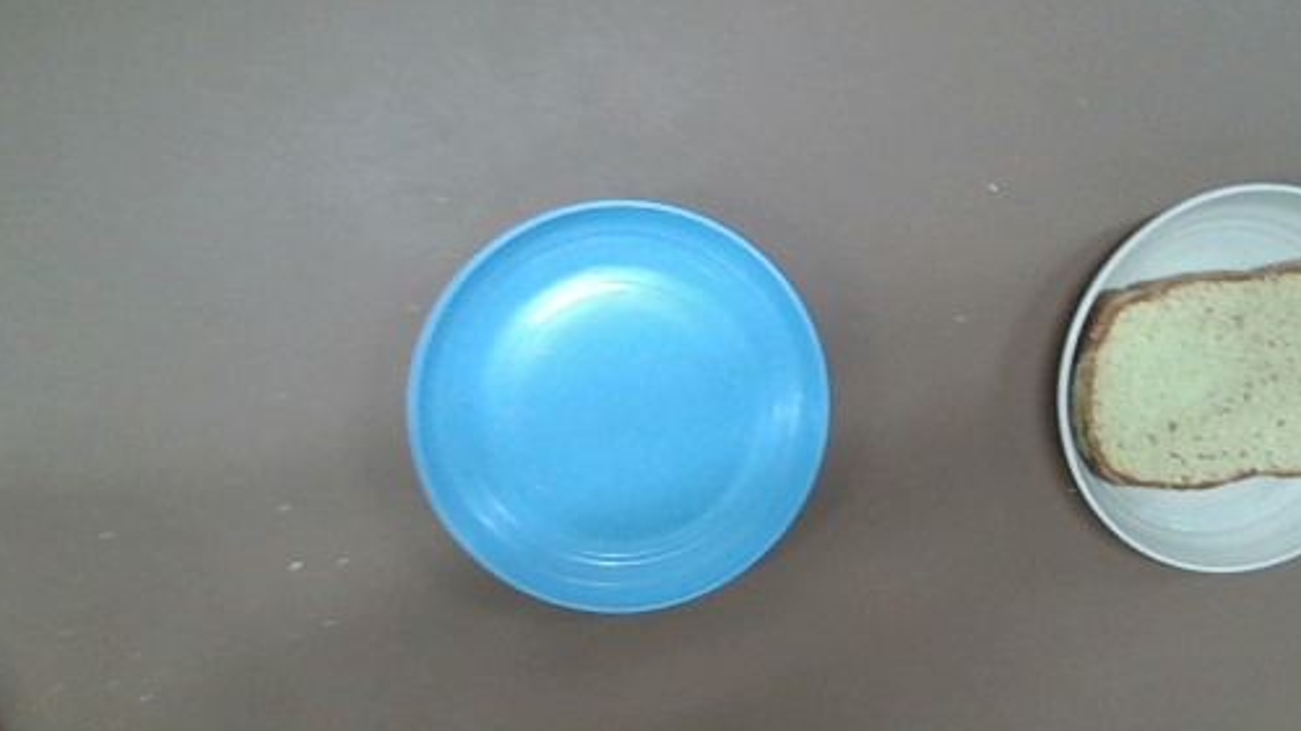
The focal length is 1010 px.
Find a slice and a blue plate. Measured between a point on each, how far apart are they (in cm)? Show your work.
Slice: pixel (1203, 373), depth ≈ 50.7 cm
Blue plate: pixel (620, 394), depth ≈ 49.8 cm
Offset in the image plane ≈ 29.4 cm
Depth offset = 50.7 - 49.8 = 0.9 cm
Total distance = √(offset in the image plane² + depth offset²) = √(29.4² + 0.9²) = 29.4 cm
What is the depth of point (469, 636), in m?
0.519
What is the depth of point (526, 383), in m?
0.491
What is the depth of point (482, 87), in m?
0.475
